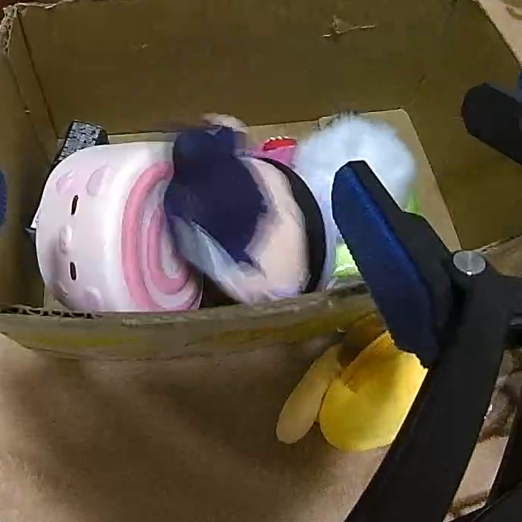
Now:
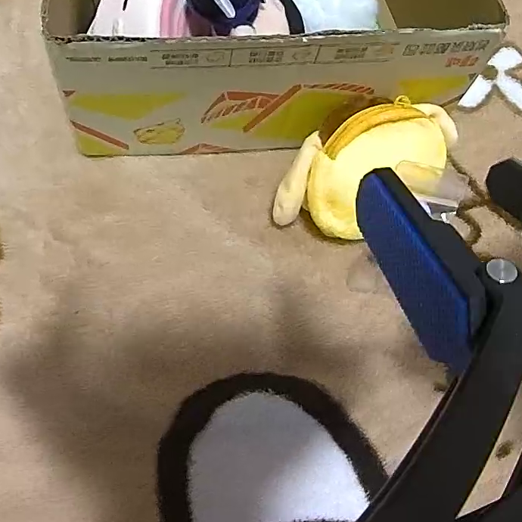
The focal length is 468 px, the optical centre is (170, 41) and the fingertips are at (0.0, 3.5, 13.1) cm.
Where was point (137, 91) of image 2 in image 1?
[94, 339]
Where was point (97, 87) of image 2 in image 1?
[39, 335]
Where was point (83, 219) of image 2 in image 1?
[44, 437]
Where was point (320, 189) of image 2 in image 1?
[336, 417]
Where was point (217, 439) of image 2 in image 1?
out of view
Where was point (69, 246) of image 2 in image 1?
[30, 465]
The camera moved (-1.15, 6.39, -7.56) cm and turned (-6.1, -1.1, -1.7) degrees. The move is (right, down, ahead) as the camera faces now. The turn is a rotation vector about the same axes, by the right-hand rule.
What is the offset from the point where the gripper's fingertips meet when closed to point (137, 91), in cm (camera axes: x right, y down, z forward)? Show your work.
Same point in image 1: (94, 339)
Lens distortion: too large to triangulate
Depth by eye ≈ 22.5 cm
Right of the camera = (x - centre x) · depth / focal length = (137 - 170) · 22.5 / 468 = -1.6 cm
Down from the camera = (y - centre y) · depth / focal length = (91 - 41) · 22.5 / 468 = 2.4 cm
From the fingertips = (right, down, depth) - fingertips = (-1.6, 2.4, 22.5) - (0.0, 3.5, 13.1) = (-1.6, -1.1, 9.4) cm
Between the fingers? no
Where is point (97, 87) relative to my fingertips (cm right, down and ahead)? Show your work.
Same point in image 1: (39, 335)
Lens distortion: too large to triangulate
Depth by eye ≈ 22.2 cm
Right of the camera = (x - centre x) · depth / focal length = (97 - 170) · 22.2 / 468 = -3.5 cm
Down from the camera = (y - centre y) · depth / focal length = (87 - 41) · 22.2 / 468 = 2.2 cm
From the fingertips = (right, down, depth) - fingertips = (-3.5, 2.2, 22.2) - (0.0, 3.5, 13.1) = (-3.5, -1.3, 9.1) cm
Between the fingers? no
